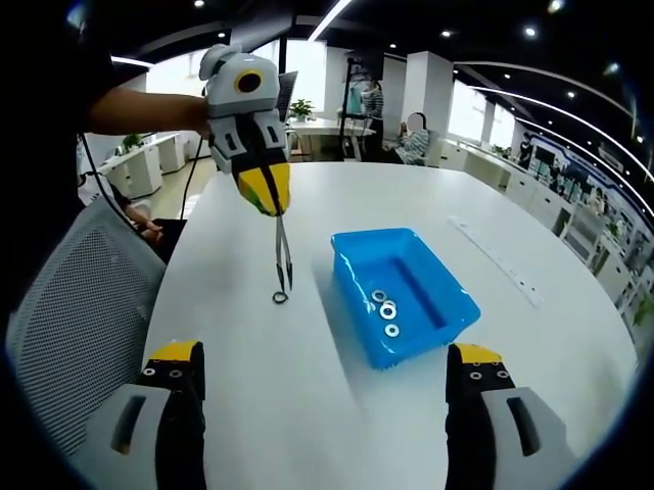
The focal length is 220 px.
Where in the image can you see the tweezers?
[281,255]

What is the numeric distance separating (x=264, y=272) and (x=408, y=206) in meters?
0.371

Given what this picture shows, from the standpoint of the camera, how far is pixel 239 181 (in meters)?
0.173

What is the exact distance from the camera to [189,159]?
11.475 ft

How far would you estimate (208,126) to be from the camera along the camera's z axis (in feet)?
0.564

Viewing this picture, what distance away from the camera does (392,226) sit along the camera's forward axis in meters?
0.409

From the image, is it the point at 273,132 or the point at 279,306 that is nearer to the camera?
the point at 273,132

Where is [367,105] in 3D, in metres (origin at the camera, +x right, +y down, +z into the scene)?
(0.345, -1.276, 1.589)

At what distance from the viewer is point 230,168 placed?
0.584 feet

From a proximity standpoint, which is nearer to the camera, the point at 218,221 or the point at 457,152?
the point at 218,221

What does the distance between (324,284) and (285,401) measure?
155 millimetres

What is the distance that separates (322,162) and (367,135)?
1.757m

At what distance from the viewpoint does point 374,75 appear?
1.333m

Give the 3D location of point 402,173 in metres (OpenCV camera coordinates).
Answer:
(0.272, -0.281, 0.730)

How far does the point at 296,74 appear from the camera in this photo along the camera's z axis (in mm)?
611

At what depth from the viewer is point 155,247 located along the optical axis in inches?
25.30

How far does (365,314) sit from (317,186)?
0.425 m

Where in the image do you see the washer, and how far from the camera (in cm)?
[279,296], 25.3 cm

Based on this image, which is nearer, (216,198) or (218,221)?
(218,221)
